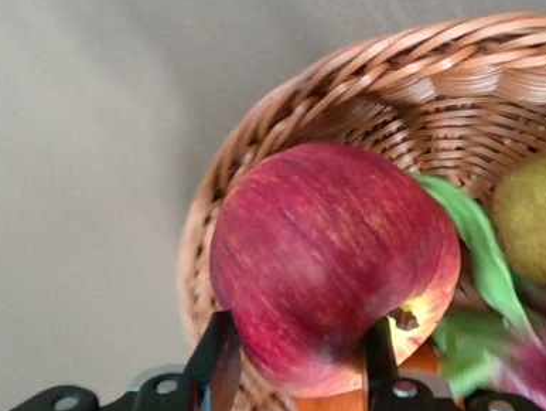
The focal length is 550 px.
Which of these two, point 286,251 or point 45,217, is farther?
point 45,217

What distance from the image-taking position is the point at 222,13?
0.814 ft

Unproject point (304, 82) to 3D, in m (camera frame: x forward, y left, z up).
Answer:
(0.186, -0.011, 0.042)

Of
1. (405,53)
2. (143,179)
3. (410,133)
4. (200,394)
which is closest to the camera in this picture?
(200,394)

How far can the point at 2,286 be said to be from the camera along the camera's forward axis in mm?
348

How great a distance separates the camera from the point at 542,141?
8.35 inches

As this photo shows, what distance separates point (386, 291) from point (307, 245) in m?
0.024

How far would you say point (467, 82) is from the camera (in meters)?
0.192

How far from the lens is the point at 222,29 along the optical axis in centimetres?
25.1

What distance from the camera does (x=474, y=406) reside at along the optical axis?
0.112m

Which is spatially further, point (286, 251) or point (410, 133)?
point (410, 133)

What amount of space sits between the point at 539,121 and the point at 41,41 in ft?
0.771

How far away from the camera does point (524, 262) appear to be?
20.2 centimetres

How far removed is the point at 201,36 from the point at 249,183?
0.413ft

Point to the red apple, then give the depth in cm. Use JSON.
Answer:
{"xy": [330, 251], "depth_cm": 13.7}

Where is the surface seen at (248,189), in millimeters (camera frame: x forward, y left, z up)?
(154, 7, 5)

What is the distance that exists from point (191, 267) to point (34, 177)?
133 mm

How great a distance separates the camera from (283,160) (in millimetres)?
155
